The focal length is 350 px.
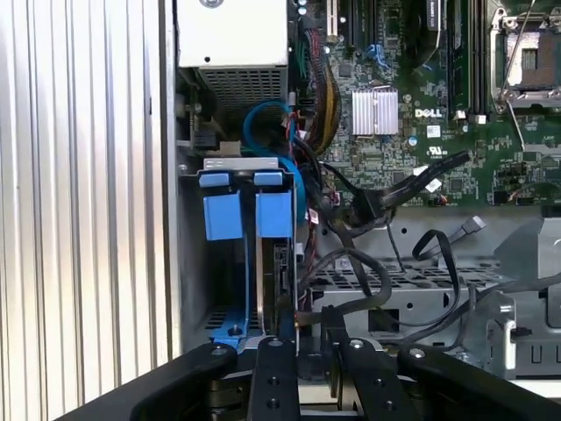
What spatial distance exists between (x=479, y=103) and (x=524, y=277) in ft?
0.530

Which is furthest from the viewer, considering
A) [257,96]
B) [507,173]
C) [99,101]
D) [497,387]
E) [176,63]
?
[99,101]

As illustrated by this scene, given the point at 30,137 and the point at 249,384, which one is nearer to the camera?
the point at 249,384

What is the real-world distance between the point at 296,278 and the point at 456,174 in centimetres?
21.8

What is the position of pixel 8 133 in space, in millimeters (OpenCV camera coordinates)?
(-287, -85, 360)

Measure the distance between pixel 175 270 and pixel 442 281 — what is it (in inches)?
8.62

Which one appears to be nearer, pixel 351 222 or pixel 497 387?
pixel 497 387

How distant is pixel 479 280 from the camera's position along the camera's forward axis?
0.290m

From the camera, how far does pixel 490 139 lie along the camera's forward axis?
338 millimetres

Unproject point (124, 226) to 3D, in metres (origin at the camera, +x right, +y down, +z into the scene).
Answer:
(-0.165, 0.013, 0.362)

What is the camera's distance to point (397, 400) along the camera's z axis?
0.079 meters

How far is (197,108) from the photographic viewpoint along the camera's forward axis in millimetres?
223

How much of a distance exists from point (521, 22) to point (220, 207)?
349 millimetres

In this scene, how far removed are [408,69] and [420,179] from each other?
0.352 feet

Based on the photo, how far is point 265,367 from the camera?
9.7cm

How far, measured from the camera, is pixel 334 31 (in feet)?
1.057

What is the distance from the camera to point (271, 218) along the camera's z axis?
8.10 inches

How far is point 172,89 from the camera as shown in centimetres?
19.3

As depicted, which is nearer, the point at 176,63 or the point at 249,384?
the point at 249,384

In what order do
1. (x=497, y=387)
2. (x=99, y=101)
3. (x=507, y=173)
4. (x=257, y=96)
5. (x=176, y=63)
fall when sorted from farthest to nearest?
(x=99, y=101) > (x=507, y=173) > (x=257, y=96) > (x=176, y=63) > (x=497, y=387)

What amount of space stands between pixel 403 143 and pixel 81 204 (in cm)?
33.6

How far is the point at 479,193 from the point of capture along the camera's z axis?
0.341 metres

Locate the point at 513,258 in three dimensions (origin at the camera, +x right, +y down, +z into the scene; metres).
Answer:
(0.196, 0.037, 0.289)
